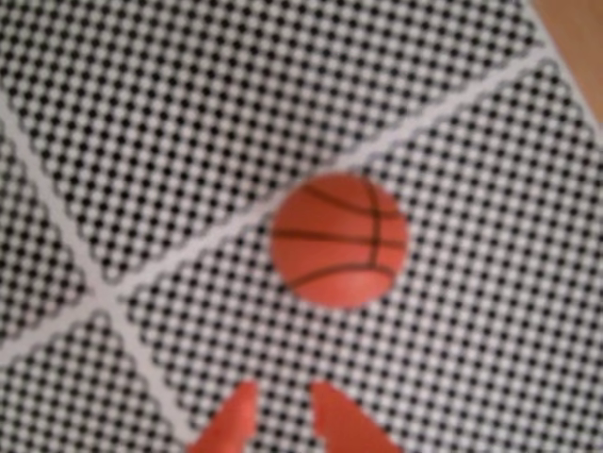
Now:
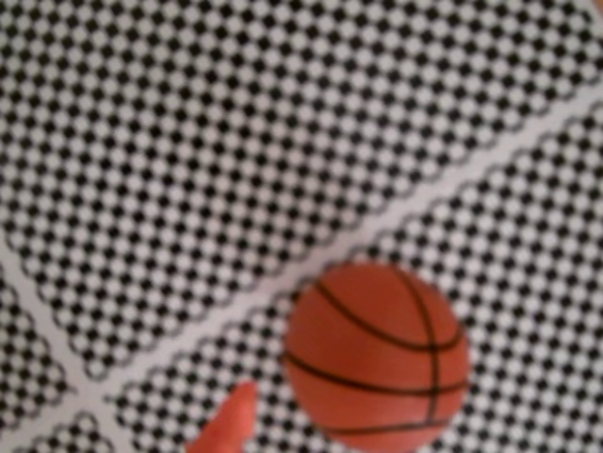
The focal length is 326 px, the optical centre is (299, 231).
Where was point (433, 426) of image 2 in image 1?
[376, 270]
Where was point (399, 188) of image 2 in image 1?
[367, 132]
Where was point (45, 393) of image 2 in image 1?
[66, 294]
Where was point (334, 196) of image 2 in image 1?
[315, 137]
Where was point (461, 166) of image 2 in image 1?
[416, 116]
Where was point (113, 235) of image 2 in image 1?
[133, 164]
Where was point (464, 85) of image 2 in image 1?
[420, 54]
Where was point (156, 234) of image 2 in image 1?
[170, 163]
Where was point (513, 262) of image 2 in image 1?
[455, 193]
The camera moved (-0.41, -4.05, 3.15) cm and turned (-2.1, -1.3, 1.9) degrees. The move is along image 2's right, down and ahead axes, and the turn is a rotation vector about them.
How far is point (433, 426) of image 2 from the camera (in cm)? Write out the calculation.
In image 1: (376, 270)
Lens distortion: small
With the camera's turn undone = (376, 270) rotated by (2.1, 1.3, -1.9) degrees = (385, 255)
Parallax in y = 255 - 426 = -171 px
Pixels from centre = 255 - 231 = 24 px
Depth = (focal length × move down - pixels from centre × move ahead) / parallax = (326 × (-4.05) - 24 × 3.15) / (-171) = (-1320.3 - 75.6) / (-171) = -1395.9 / (-171) = 8.2 cm
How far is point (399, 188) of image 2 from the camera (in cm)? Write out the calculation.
In image 1: (367, 132)
Lens distortion: small
With the camera's turn undone = (367, 132) rotated by (2.1, 1.3, -1.9) degrees = (372, 116)
Parallax in y = 116 - 188 = -72 px
Pixels from centre = 116 - 231 = -115 px
Depth = (focal length × move down - pixels from centre × move ahead) / parallax = (326 × (-4.05) - (-115) × 3.15) / (-72) = (-1320.3 - (-362.25)) / (-72) = -958.05 / (-72) = 13.3 cm
